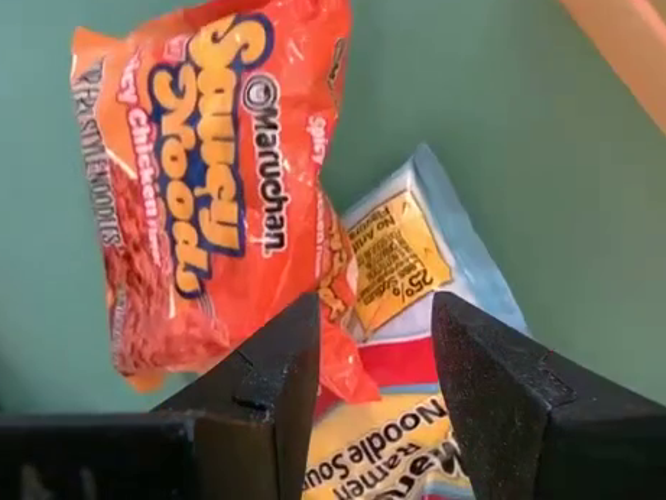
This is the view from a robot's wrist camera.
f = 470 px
Look at the noodle packet @ (205,94): is the yellow Maruchan packet @ (385,454) to its left or its right in the photo?
1) left
2) right
Answer: 2) right
Compared to the noodle packet @ (205,94), which way vertically is the yellow Maruchan packet @ (385,454) in the image, down or up?
1) down
2) up
Answer: 1) down
If the camera-carrying gripper advances 8.9 centimeters, do the fingertips stop short of the point even with the noodle packet @ (205,94)?
1) Yes
2) No
Answer: 2) No
